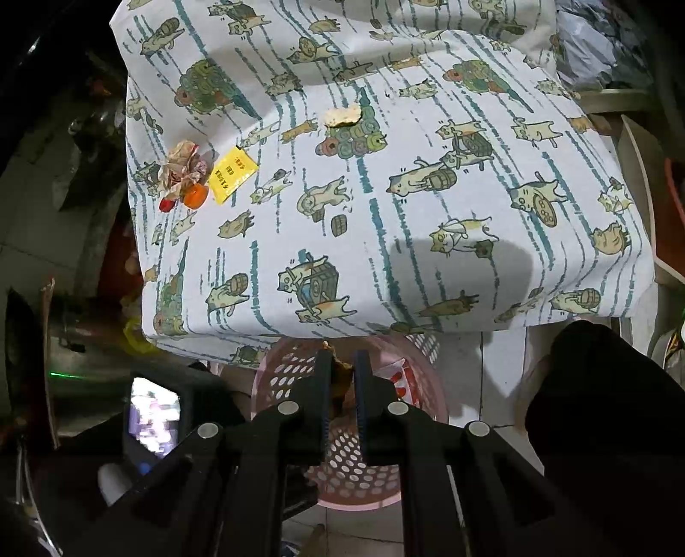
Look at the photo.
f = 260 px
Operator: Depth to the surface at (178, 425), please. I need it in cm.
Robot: Somewhere near 10.2 cm.
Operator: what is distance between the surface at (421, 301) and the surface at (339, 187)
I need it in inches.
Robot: approx 4.4 in
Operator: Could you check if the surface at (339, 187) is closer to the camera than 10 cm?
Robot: no
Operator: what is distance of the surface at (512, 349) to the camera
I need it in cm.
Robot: 40.5 cm or so.
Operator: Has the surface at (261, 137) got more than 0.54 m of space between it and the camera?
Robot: no
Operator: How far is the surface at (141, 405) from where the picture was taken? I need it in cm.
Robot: The surface at (141, 405) sits about 11.8 cm away.
